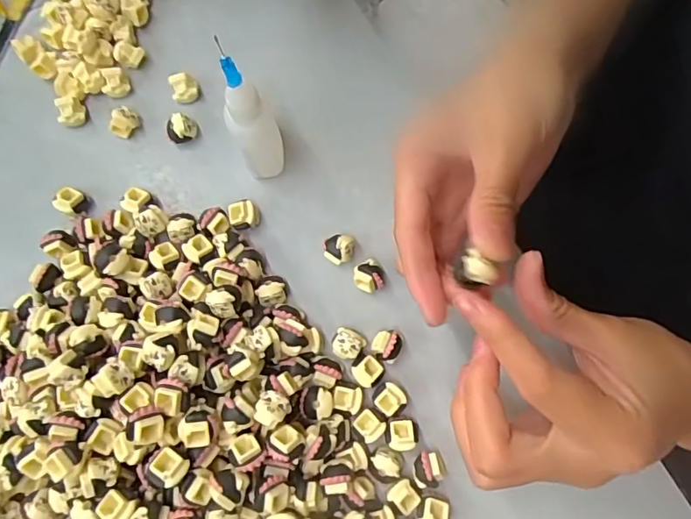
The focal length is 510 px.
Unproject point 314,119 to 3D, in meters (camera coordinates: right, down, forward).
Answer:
(-0.018, -0.084, 0.307)

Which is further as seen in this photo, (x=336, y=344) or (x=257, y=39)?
(x=257, y=39)

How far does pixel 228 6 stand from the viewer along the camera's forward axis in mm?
322

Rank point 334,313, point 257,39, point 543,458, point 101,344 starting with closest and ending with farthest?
point 543,458, point 101,344, point 334,313, point 257,39

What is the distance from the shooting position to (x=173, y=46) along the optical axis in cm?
31.8

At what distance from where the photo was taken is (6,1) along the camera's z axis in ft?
1.075

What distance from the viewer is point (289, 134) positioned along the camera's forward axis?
30.1 cm

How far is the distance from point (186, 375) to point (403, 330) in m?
0.114

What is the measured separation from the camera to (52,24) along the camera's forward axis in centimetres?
30.8

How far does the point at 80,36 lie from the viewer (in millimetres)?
289

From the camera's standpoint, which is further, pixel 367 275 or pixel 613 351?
pixel 367 275

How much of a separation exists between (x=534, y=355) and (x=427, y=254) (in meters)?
0.061

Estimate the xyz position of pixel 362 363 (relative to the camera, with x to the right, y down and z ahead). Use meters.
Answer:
(0.008, 0.053, 0.260)

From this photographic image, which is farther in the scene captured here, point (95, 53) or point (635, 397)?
point (95, 53)

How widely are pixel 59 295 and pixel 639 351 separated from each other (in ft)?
0.906

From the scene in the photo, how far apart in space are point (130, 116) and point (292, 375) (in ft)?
0.574

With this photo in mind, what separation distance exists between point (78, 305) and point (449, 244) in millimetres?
191

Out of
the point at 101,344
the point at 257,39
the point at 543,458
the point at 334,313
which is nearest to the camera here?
the point at 543,458

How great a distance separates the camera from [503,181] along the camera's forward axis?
0.692 ft

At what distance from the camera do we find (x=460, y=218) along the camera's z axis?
0.833 feet

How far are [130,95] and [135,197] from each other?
0.069 m

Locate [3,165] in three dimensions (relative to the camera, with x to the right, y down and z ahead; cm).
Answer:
(-19.8, -5.5, 29.6)

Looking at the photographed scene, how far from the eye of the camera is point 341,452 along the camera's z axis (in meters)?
0.249
